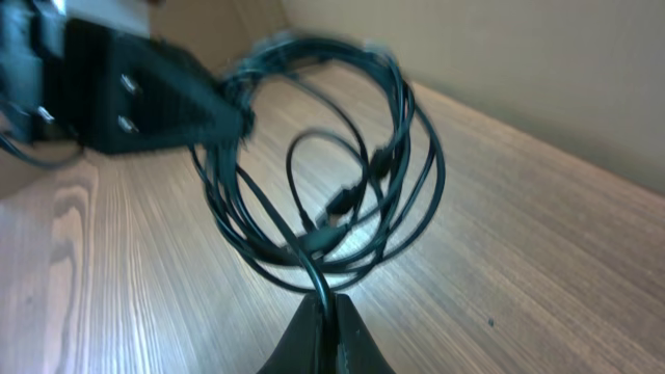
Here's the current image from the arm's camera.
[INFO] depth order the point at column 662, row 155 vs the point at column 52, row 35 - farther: the point at column 662, row 155
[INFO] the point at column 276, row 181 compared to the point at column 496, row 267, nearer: the point at column 496, row 267
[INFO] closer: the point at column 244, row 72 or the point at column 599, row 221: the point at column 244, row 72
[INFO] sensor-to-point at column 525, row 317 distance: 29.0 centimetres
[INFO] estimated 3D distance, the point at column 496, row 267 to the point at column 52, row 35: 36.5 centimetres
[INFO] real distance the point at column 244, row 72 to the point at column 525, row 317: 29.8 centimetres
